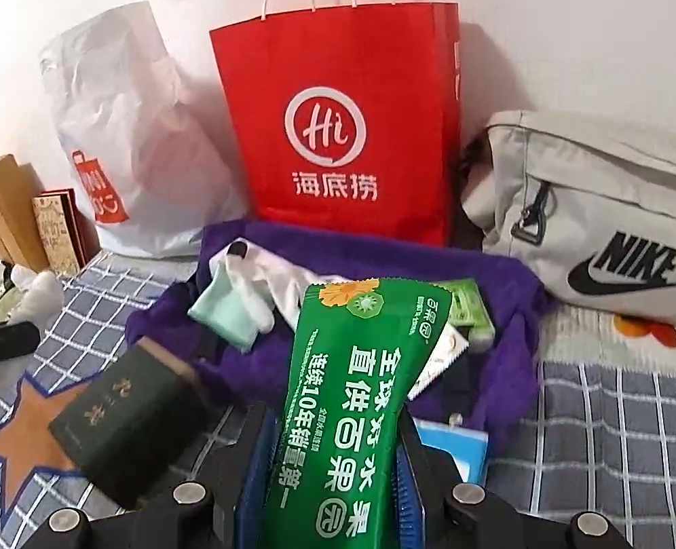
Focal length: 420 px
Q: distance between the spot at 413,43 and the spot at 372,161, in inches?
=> 4.9 inches.
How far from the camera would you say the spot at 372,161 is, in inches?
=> 15.7 inches.
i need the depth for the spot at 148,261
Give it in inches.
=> 20.5 inches.
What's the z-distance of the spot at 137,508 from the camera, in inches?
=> 10.4 inches.
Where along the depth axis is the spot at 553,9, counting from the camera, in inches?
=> 13.3 inches.
